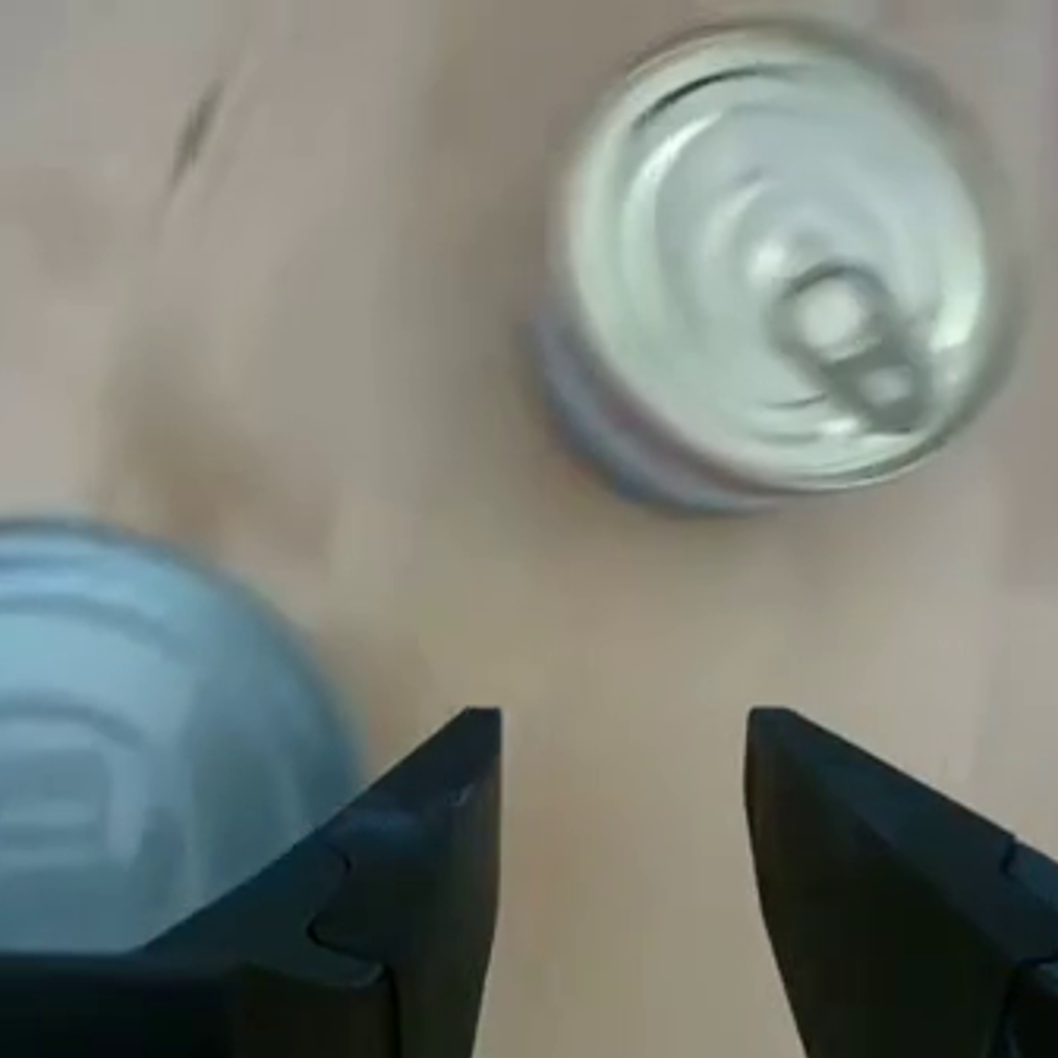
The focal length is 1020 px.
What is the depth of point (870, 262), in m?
0.177
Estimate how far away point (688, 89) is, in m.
0.174
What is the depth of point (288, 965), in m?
0.055
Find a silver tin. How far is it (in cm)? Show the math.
Position in the image: (779, 319)
Opposite edges: (541, 310), (1006, 209)
Apparent span = sqrt((1006 - 541)**2 + (310 - 209)**2) = 476 px
Real span ~ 8.7 cm
Distance from the camera = focal length * real span / apparent span = 1020 * 8.7 / 476 = 18.6 cm
